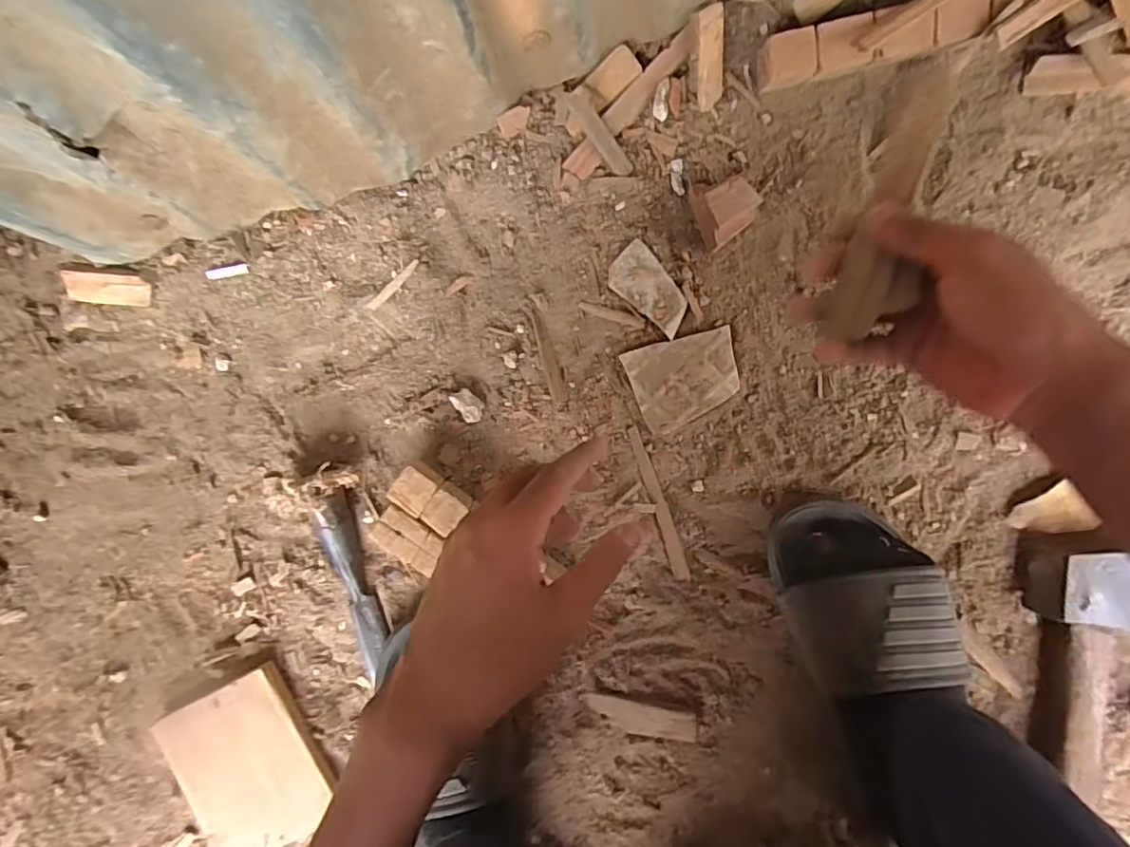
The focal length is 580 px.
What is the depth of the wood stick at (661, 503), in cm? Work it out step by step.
Edges: (632, 424), (684, 581)
Actual span ≈ 13.5 cm
Apparent span = sqrt((684 - 632)^2 + (581 - 424)^2) = 165 px
Distance = focal length * actual span / apparent span = 580 * 13.5 / 165 = 47.5 cm
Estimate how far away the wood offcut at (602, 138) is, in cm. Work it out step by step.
Edges: (569, 91), (628, 176)
Actual span ≈ 7.9 cm
Apparent span = sqrt((628 - 569)^2 + (176 - 91)^2) = 103 px
Distance = focal length * actual span / apparent span = 580 * 7.9 / 103 = 44.5 cm
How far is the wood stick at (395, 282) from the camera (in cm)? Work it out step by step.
Edges: (368, 311), (419, 261)
Actual span ≈ 5.8 cm
Apparent span = sqrt((419 - 368)^2 + (311 - 261)^2) = 71 px
Distance = focal length * actual span / apparent span = 580 * 5.8 / 71 = 47.4 cm
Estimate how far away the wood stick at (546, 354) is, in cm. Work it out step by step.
Edges: (530, 307), (562, 403)
Actual span ≈ 8.2 cm
Apparent span = sqrt((562 - 530)^2 + (403 - 307)^2) = 101 px
Distance = focal length * actual span / apparent span = 580 * 8.2 / 101 = 47.1 cm
